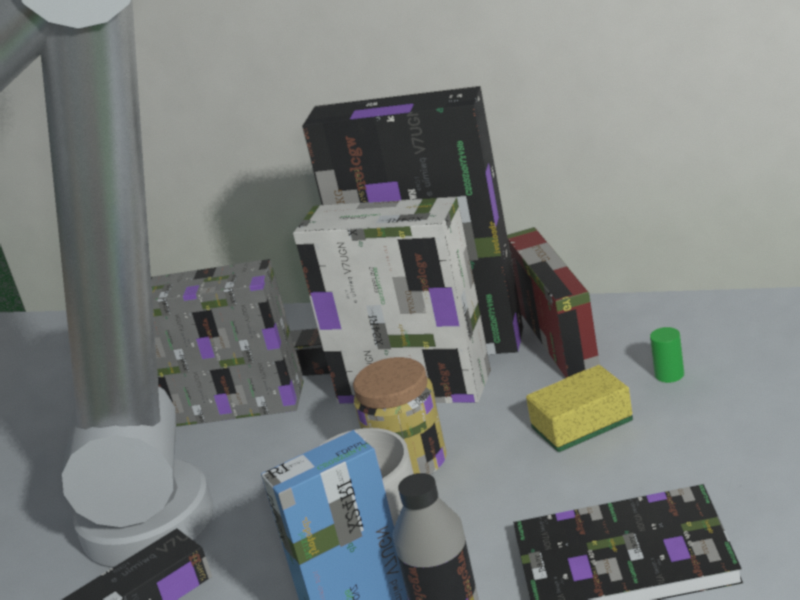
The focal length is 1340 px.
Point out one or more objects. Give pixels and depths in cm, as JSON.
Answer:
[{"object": "book", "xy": [629, 549], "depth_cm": 112.5}, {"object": "cylinder", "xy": [667, 354], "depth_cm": 134.1}]

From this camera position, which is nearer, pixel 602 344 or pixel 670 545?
pixel 670 545

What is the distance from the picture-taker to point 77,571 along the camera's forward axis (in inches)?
50.25

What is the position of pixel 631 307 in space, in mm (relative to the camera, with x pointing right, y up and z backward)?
(259, -8, -1502)

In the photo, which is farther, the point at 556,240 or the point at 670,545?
the point at 556,240

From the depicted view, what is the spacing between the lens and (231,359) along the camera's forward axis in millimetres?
1422

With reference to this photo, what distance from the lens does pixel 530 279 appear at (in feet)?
4.70

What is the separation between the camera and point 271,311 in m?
1.40

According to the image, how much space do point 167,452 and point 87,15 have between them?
41.5cm

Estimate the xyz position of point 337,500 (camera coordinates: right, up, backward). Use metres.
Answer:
(-0.049, -0.158, -1.055)

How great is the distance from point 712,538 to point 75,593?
55.6 cm

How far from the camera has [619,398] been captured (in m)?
1.29

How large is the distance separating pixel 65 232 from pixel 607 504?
527 mm

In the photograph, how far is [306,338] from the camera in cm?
150.3

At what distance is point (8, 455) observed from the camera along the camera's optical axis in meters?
1.49

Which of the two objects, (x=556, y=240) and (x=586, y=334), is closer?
(x=586, y=334)

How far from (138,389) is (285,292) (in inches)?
26.24

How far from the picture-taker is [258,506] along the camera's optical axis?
131.1cm
